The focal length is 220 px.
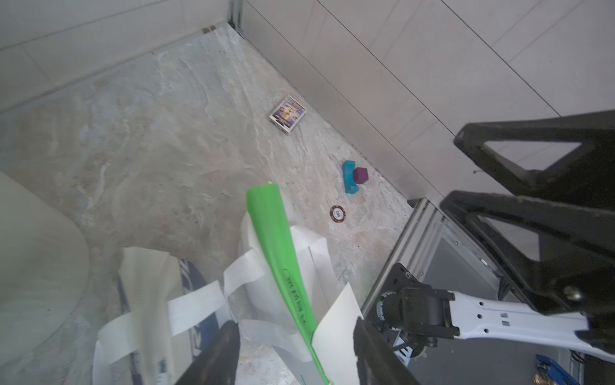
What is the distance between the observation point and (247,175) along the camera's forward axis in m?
0.482

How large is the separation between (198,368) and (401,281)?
1.696 ft

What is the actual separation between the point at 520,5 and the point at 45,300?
721mm

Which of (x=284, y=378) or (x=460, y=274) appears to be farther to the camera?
(x=460, y=274)

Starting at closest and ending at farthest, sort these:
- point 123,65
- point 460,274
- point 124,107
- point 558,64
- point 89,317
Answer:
point 89,317
point 558,64
point 124,107
point 123,65
point 460,274

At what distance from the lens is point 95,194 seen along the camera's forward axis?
37.0cm

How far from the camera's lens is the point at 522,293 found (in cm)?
14.4

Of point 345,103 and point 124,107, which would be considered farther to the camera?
point 345,103

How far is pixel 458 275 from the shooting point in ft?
1.895

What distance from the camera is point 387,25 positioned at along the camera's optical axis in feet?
1.478

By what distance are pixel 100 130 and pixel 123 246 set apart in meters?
0.216

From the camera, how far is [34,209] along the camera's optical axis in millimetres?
211

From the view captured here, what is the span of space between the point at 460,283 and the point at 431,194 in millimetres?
219

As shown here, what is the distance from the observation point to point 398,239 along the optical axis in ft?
1.842

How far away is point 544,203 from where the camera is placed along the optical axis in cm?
11.9

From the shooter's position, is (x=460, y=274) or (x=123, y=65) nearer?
(x=123, y=65)

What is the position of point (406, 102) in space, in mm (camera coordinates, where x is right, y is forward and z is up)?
(218, 513, 185)

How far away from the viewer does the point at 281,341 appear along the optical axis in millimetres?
230

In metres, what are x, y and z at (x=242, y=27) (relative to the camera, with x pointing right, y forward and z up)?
(-0.193, 0.661, 0.448)

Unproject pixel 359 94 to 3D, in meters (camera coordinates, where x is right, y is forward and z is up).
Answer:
(0.128, 0.569, 0.226)

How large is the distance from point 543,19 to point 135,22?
2.289 ft

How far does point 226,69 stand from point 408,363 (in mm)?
748

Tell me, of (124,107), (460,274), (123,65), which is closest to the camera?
(124,107)
